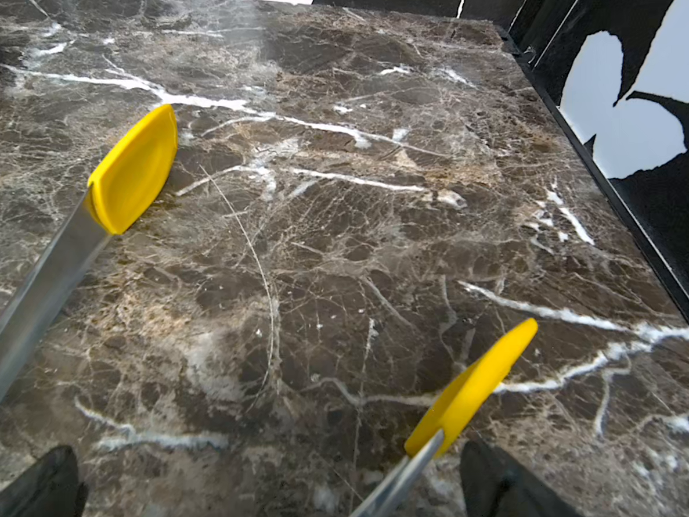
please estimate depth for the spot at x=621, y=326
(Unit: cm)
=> 22.4
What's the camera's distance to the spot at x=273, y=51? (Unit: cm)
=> 29.1
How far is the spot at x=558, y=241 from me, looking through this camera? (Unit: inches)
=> 9.7
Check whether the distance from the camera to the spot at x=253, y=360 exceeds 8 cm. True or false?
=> True
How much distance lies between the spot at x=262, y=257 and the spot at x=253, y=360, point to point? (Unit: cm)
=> 5.0
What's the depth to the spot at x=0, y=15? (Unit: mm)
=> 242
